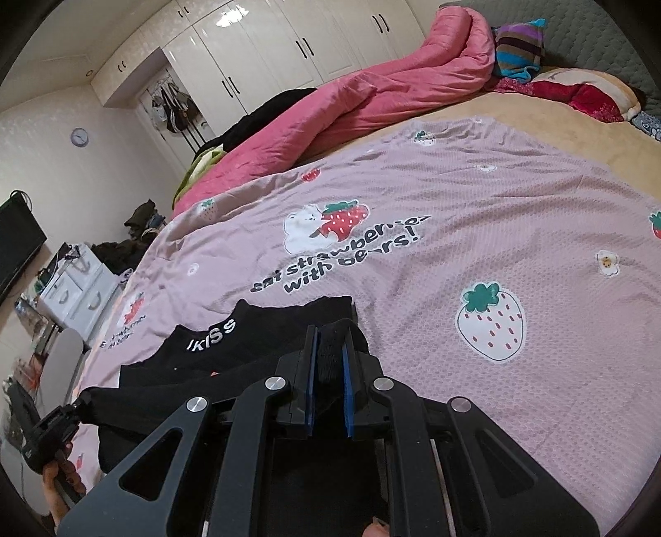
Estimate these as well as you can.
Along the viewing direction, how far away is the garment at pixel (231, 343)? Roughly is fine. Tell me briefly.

It's about 0.28 m away.

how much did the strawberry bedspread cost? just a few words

can't tell from the photo

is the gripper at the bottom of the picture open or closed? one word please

closed

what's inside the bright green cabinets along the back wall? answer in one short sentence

the cabinets are white, not green, and their doors are shut so the inside can't be seen.

